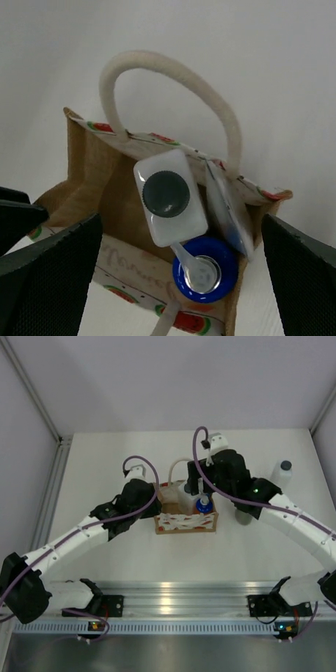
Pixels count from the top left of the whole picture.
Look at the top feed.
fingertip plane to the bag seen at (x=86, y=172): 141 millimetres
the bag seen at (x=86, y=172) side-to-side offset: 115 millimetres to the left
